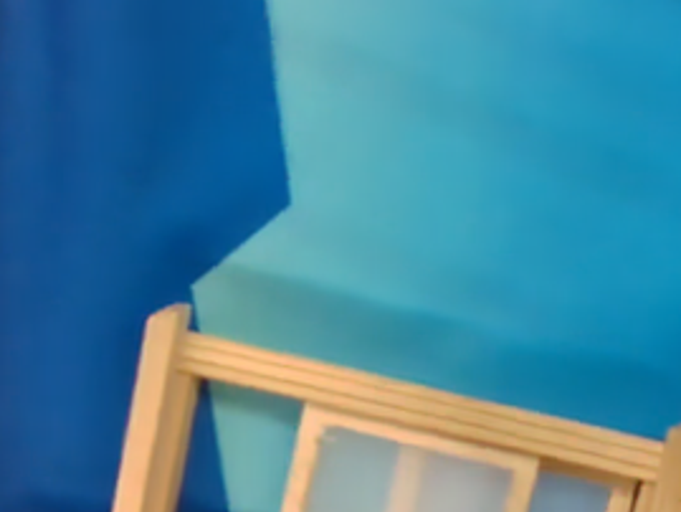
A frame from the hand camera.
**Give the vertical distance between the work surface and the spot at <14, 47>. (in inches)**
0.0 in

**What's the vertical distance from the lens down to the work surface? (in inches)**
10.7 in

